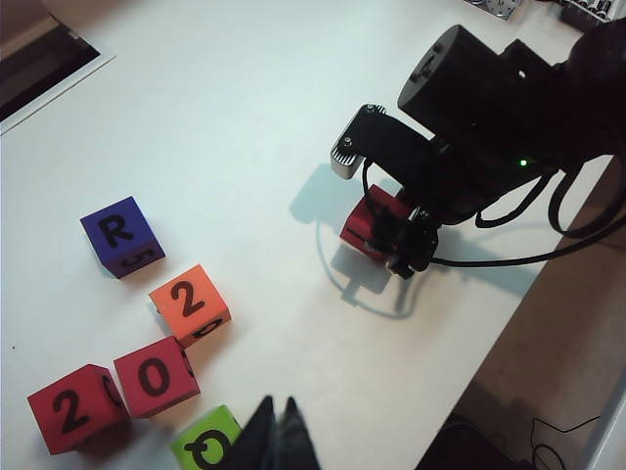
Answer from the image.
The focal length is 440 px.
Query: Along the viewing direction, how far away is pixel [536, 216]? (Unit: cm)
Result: Around 53.5 centimetres.
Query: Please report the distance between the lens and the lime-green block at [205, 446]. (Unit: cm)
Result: Around 35.7 centimetres.
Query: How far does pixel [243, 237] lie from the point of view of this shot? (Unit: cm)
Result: Around 47.8 centimetres.
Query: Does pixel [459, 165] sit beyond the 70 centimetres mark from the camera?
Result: Nope.
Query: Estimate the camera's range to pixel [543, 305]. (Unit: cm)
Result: Around 132.1 centimetres.
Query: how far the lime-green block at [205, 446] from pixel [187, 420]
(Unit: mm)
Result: Around 59 millimetres.
